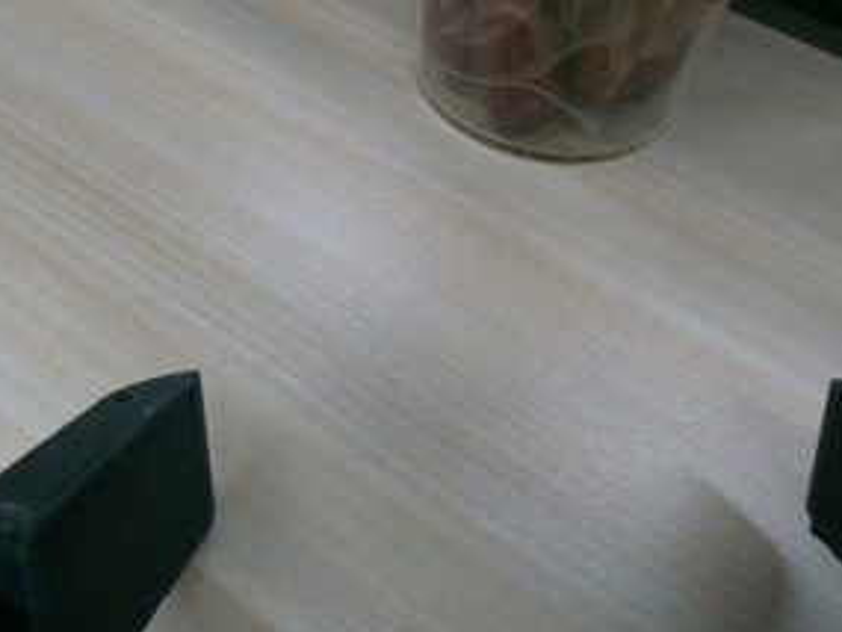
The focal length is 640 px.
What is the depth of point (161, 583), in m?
0.072
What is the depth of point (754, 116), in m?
0.152
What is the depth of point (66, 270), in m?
0.117
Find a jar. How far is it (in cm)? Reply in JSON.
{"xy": [550, 75], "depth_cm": 12.3}
